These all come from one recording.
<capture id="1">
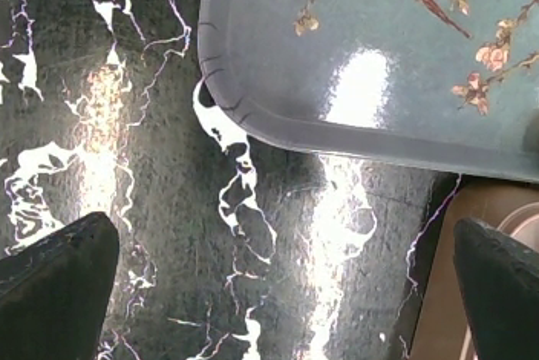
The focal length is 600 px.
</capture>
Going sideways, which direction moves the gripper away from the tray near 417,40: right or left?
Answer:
Left
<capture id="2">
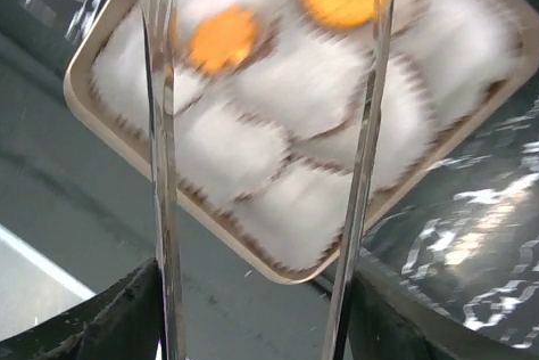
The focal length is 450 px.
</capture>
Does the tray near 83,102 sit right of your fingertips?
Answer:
No
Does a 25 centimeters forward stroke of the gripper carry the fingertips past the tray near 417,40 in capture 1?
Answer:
Yes
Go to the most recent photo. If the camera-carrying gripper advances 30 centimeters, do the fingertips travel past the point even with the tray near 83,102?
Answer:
Yes
